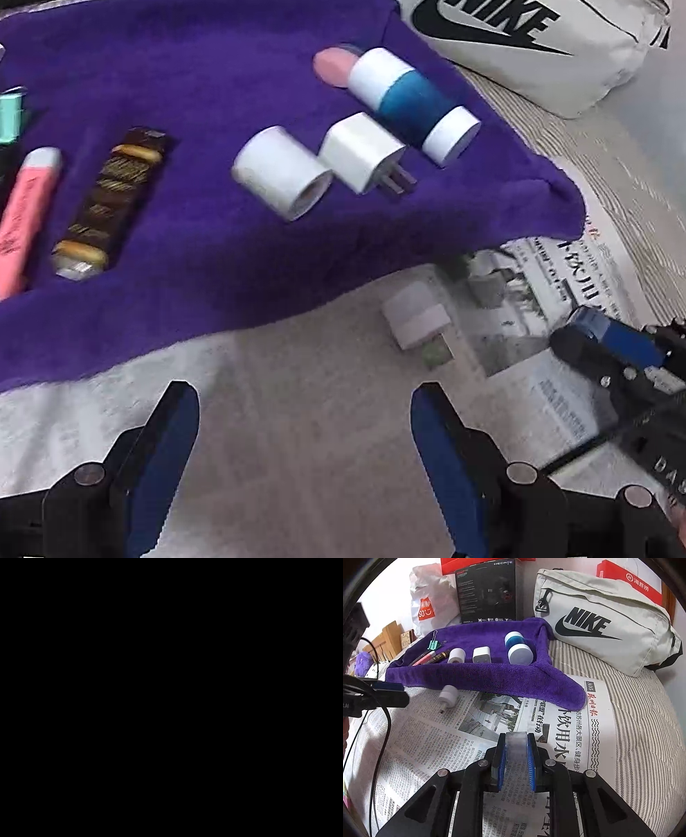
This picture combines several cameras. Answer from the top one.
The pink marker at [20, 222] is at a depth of 0.128m.
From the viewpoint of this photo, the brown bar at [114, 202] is 0.149m away.
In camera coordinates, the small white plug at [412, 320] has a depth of 0.182m.
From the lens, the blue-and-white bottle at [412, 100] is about 0.215m away.
